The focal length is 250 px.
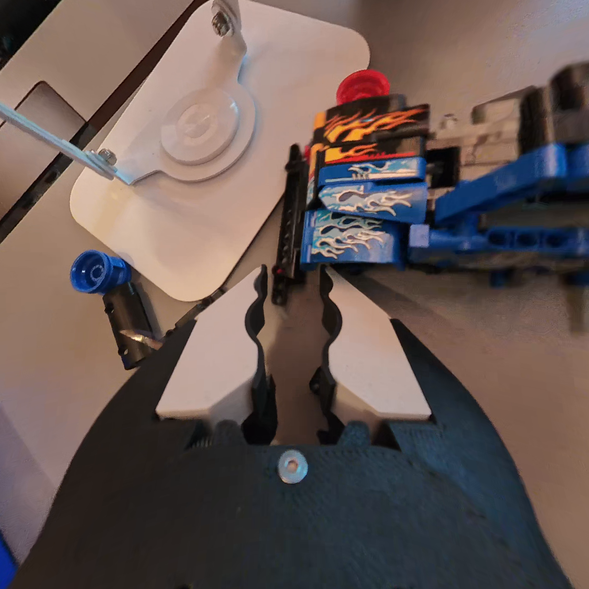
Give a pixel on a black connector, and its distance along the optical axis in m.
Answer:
[129,316], 0.167 m

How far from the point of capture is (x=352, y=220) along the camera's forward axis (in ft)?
0.33

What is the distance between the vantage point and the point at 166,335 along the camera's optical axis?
0.16 meters

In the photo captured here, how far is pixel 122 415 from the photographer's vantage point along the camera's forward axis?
6.2cm

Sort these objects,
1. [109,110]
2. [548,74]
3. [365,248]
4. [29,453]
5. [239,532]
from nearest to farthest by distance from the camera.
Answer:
[239,532] < [365,248] < [548,74] < [29,453] < [109,110]

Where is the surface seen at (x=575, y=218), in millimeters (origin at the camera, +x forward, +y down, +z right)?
(77, -24, 88)

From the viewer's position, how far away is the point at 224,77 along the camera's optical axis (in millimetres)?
188

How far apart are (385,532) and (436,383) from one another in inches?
1.60

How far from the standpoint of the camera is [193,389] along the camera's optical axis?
2.68 inches

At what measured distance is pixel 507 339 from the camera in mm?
128

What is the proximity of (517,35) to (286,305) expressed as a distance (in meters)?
0.22

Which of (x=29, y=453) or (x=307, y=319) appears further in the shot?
(x=29, y=453)

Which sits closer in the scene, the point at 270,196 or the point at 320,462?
the point at 320,462

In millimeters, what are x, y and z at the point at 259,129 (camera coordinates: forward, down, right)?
(178, -119, -25)

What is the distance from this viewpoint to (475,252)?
8.7cm

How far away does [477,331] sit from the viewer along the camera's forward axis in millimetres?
131

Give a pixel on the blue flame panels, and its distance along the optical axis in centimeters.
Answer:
(363, 217), 10.0 centimeters

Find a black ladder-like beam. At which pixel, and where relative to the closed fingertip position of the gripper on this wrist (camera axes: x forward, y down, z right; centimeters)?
(288,229), offset (-0.3, -2.3, -0.4)

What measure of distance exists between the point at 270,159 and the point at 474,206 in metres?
0.14

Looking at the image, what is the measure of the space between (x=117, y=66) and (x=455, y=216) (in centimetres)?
31.9
